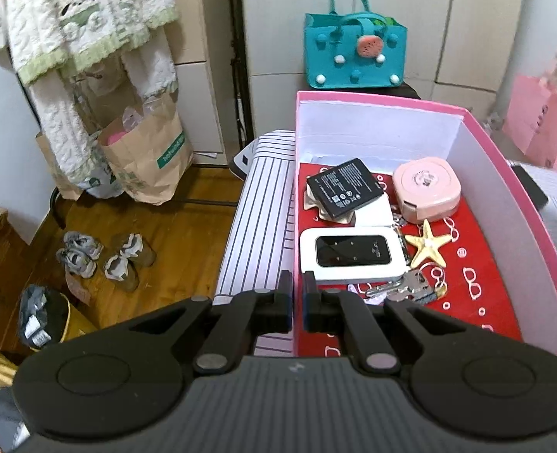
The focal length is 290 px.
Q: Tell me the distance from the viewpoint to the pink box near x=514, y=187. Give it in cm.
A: about 19.8 cm
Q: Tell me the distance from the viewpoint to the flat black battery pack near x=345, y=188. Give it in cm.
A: about 27.6 cm
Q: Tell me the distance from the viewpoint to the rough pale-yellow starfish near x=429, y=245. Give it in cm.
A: about 25.7 cm
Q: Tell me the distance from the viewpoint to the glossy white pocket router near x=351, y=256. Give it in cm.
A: about 25.5 cm
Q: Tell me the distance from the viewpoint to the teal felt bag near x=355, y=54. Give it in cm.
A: about 68.0 cm
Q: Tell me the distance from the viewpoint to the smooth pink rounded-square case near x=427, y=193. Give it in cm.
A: about 27.2 cm
